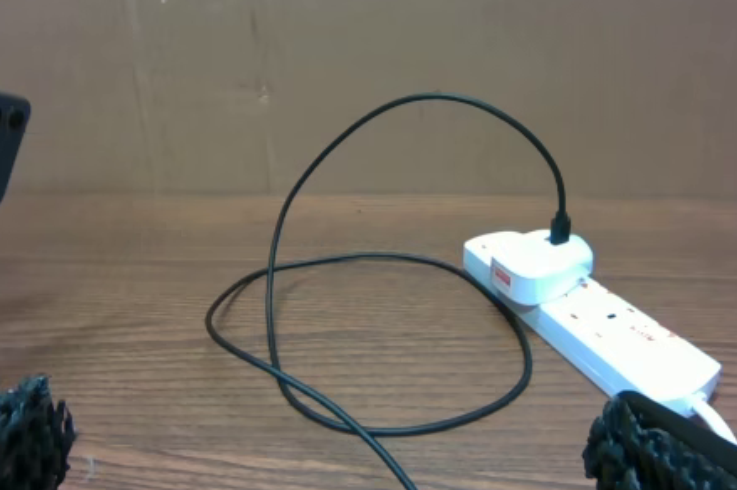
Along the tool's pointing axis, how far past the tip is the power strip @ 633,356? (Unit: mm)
196 millimetres
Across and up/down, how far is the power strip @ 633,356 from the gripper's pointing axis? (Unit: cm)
right: 17.7 centimetres, then down: 14.4 centimetres
